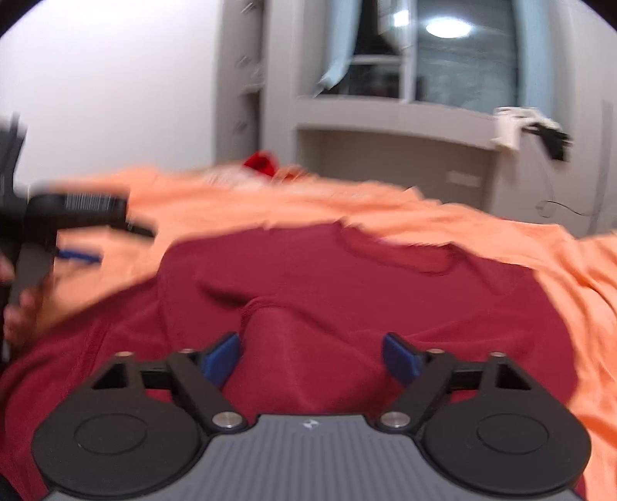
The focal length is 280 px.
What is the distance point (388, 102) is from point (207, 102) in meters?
1.26

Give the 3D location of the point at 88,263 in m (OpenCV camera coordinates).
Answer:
(-0.252, -0.003, 0.248)

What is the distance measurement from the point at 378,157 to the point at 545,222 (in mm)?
1369

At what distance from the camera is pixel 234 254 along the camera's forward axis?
314 millimetres

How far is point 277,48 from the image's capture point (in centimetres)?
161.8

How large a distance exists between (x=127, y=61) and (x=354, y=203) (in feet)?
5.53

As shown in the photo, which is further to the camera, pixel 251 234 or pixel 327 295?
pixel 251 234

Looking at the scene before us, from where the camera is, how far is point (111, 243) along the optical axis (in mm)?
344

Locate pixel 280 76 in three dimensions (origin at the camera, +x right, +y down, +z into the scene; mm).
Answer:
(-229, -1360, 1706)

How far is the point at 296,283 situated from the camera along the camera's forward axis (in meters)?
0.28

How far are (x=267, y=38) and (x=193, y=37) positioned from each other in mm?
561

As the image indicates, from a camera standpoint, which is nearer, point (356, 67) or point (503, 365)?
point (503, 365)

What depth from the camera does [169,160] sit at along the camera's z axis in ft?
5.40

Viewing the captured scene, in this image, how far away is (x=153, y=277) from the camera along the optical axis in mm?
261

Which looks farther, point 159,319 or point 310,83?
point 310,83

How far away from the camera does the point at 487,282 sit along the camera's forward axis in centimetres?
29.2

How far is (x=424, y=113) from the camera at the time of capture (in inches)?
56.33

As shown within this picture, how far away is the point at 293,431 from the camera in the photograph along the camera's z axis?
0.06 meters

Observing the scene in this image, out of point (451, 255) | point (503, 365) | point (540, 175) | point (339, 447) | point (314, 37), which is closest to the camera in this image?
point (339, 447)

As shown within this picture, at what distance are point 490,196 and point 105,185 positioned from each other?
1.91 metres

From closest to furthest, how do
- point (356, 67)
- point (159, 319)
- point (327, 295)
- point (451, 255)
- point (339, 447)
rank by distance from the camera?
point (339, 447), point (159, 319), point (327, 295), point (451, 255), point (356, 67)

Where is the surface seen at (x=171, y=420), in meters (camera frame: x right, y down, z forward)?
(-0.033, 0.036, 0.053)

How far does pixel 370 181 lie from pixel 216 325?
2235 millimetres
